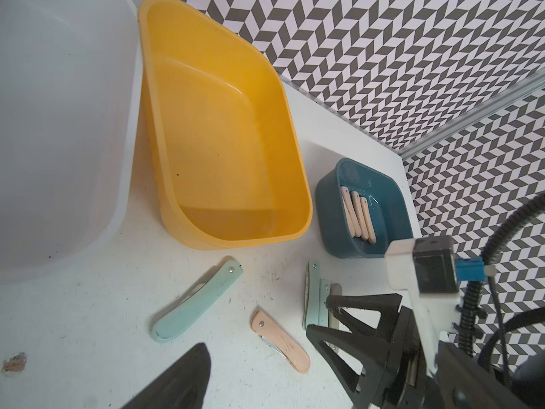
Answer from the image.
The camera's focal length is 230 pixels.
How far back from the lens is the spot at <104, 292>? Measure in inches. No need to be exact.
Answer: Approximately 8in.
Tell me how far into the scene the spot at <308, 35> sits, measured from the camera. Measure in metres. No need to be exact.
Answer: Somewhere near 0.41m.
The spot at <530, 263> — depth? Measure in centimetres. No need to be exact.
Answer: The spot at <530, 263> sits about 49cm away.
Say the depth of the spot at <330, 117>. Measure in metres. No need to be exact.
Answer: Close to 0.52m.
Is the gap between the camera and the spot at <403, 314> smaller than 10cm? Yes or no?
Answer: No.
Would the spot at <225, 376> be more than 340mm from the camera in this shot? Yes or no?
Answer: No.
